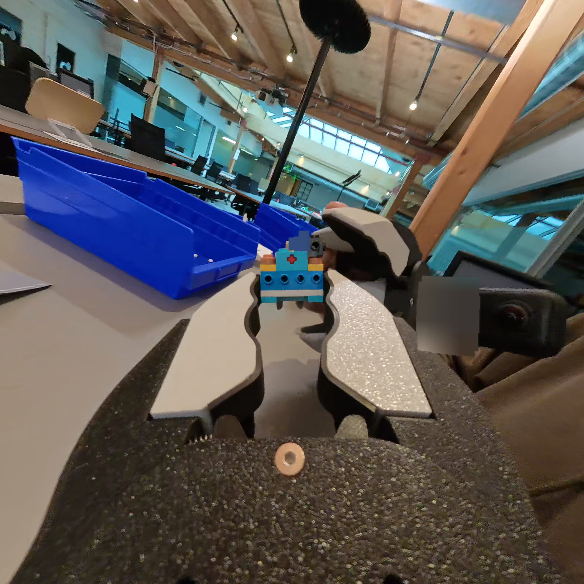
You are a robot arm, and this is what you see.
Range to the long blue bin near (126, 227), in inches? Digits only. 12.3
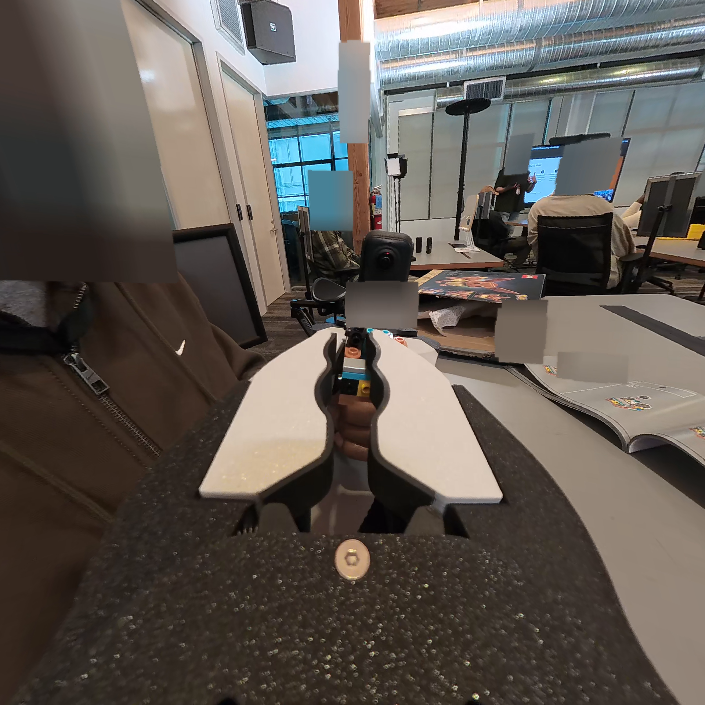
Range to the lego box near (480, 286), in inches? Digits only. 24.2
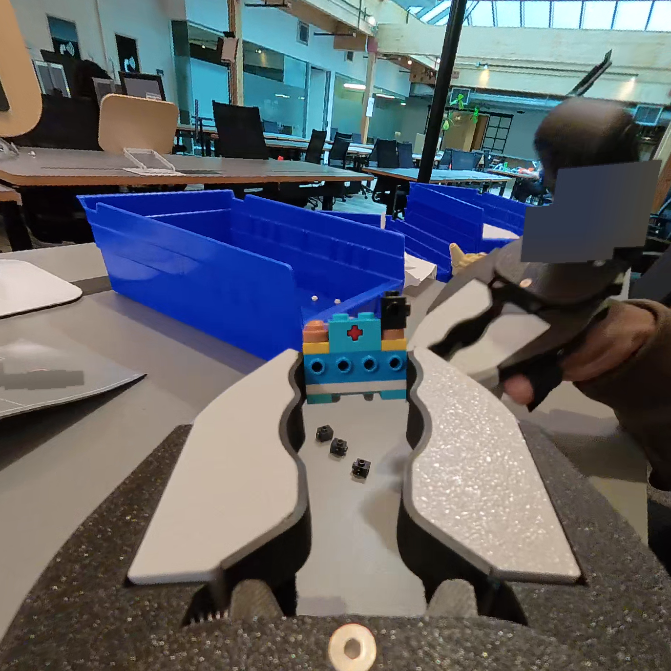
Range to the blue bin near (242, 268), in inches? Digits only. 13.6
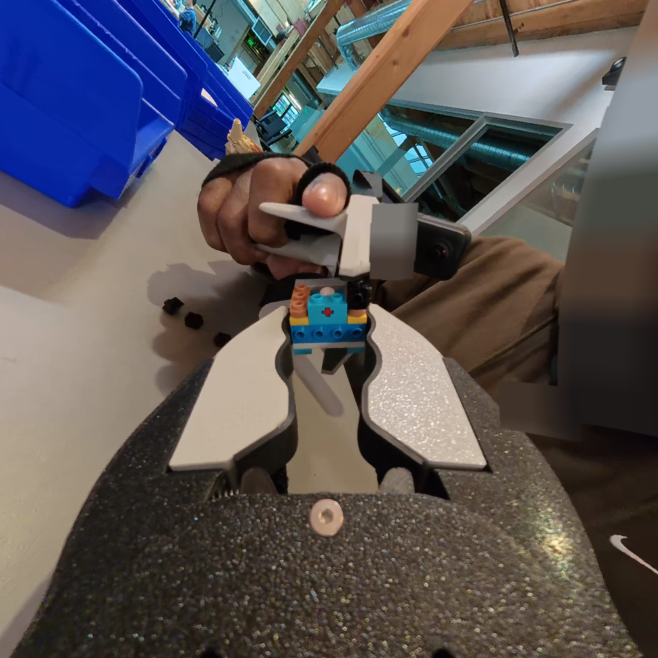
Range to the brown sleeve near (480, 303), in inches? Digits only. 13.1
